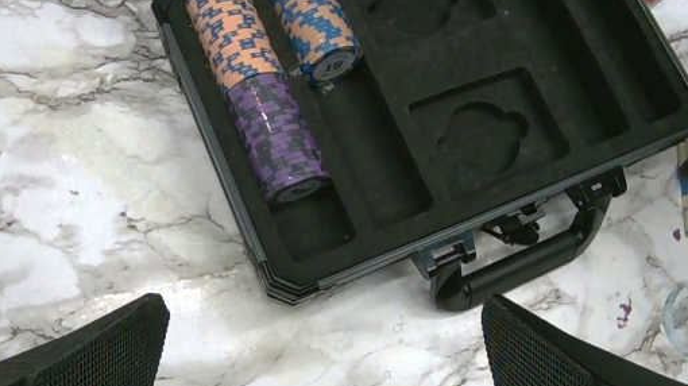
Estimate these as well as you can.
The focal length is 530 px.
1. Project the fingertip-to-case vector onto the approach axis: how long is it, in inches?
9.1
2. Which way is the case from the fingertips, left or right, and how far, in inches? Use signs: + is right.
4.8
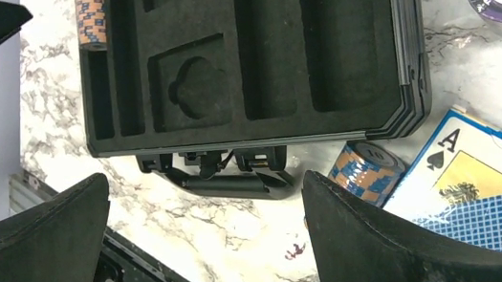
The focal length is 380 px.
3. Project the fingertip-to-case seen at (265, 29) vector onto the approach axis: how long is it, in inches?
6.0
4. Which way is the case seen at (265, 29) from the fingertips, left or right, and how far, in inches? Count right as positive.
1.6
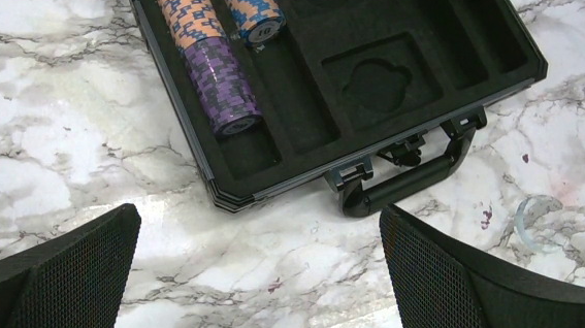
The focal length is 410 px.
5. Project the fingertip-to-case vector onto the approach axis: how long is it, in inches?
8.9
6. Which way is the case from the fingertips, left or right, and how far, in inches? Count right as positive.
4.4
